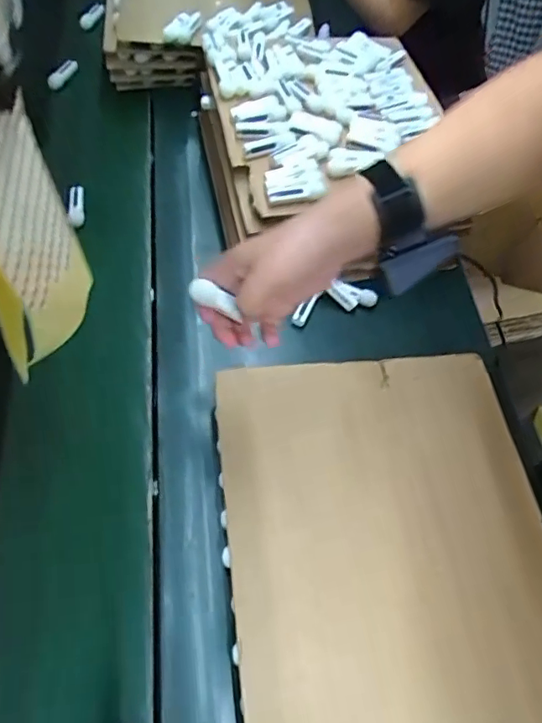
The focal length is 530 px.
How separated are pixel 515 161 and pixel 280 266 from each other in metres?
0.191

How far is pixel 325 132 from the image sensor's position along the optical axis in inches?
24.88

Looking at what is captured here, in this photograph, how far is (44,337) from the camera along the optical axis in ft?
0.934

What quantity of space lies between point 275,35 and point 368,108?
0.200 m

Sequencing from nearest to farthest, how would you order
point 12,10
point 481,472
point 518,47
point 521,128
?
point 12,10 < point 521,128 < point 481,472 < point 518,47

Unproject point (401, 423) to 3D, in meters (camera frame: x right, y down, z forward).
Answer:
(0.135, 0.064, 0.544)

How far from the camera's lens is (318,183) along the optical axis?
0.586 meters

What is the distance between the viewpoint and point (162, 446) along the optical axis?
22.33 inches

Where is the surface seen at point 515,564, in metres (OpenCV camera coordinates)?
(0.241, 0.200, 0.519)

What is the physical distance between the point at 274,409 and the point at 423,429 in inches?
6.10

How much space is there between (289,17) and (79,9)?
342mm

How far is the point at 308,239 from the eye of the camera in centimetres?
38.3

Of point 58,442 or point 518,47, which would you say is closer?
point 58,442

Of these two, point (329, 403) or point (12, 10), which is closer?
point (12, 10)

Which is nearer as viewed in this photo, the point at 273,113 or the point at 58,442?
the point at 58,442

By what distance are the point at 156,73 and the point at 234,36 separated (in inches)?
5.74

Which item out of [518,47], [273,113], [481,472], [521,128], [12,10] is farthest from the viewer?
[518,47]

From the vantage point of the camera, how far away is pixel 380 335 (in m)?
0.674

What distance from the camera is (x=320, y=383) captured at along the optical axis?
0.546m

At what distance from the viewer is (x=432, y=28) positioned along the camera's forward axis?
2.941ft

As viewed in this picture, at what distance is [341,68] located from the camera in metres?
0.698

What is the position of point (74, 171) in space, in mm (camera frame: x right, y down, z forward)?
(-430, -415, 1152)

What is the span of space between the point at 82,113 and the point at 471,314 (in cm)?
84.5
